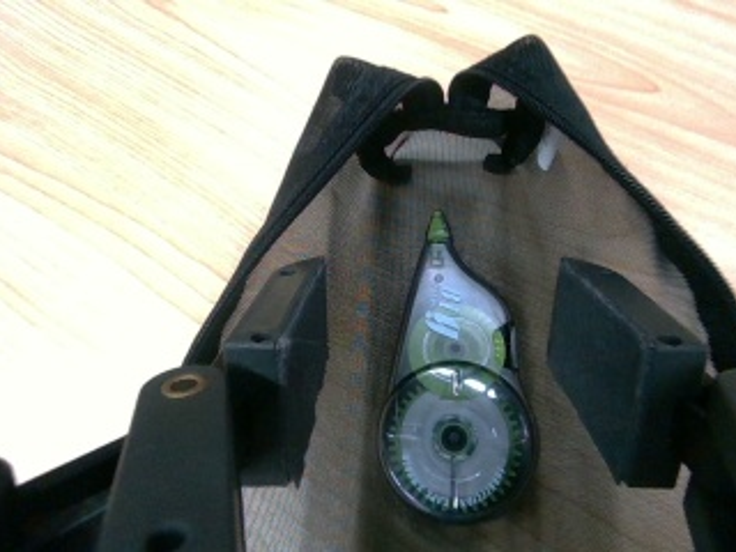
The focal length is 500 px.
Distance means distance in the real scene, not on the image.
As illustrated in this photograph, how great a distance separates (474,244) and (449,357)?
0.056 metres

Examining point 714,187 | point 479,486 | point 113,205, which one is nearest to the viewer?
point 479,486

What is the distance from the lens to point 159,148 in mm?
221

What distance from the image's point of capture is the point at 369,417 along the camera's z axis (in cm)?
16.9

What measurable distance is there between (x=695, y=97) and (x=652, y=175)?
4.2 cm

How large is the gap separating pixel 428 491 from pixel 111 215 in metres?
0.171

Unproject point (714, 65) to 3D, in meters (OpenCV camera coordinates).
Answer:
(0.143, -0.087, 0.198)

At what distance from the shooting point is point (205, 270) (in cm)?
19.7

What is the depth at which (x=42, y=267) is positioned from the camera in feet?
0.683

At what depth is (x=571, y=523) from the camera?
0.150 m

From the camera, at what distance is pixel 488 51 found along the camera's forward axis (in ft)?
0.708

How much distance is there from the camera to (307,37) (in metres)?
0.232

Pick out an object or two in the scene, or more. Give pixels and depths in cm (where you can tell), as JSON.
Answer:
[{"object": "black mesh pouch", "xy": [364, 104]}, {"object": "correction tape", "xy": [456, 389], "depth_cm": 12.5}]

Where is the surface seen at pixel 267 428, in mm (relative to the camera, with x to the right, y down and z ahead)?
(-15, 23, 76)

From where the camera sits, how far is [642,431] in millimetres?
72

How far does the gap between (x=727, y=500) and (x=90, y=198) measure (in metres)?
0.234

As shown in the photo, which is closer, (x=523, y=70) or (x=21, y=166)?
(x=523, y=70)

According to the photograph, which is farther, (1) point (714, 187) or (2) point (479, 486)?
(1) point (714, 187)
